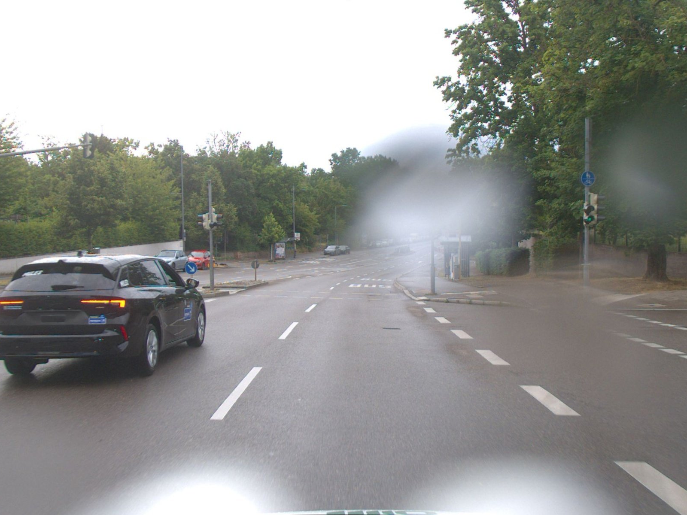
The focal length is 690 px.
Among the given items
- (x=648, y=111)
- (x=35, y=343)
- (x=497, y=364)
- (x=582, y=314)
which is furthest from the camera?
(x=648, y=111)

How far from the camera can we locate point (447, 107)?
38.0m

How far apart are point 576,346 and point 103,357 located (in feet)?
26.8

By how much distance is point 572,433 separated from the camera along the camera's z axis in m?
6.19

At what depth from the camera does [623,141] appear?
24.4 meters

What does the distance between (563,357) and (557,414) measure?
4019 millimetres

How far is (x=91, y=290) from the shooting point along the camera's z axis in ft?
23.3

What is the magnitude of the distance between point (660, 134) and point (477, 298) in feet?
30.5

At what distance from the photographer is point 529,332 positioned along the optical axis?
538 inches

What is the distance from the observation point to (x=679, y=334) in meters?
13.4

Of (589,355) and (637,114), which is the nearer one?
(589,355)

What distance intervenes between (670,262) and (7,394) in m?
27.4

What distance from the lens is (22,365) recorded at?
6674 millimetres

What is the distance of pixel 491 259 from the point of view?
52581 mm

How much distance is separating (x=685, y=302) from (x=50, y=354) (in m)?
18.1

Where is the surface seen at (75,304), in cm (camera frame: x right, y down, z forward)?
(-263, 44, 681)

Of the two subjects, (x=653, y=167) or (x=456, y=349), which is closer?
(x=456, y=349)

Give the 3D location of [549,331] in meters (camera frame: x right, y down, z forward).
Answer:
(4.12, 1.41, 13.85)

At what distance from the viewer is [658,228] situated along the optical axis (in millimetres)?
22851

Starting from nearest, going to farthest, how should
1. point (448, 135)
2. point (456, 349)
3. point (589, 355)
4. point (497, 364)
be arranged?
point (497, 364)
point (589, 355)
point (456, 349)
point (448, 135)

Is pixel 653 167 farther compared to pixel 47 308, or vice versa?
pixel 653 167

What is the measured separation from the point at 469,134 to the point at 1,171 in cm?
2741

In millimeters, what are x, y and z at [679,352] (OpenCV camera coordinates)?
(5481, 1473, 11282)
